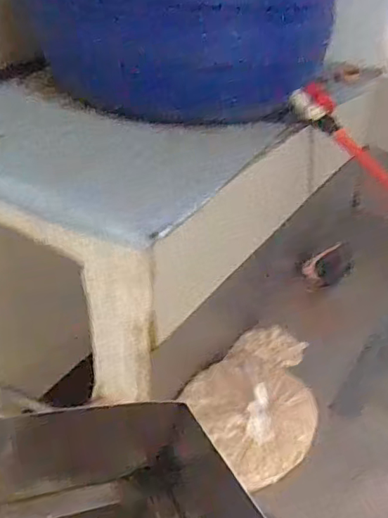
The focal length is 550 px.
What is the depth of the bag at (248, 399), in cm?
89.7
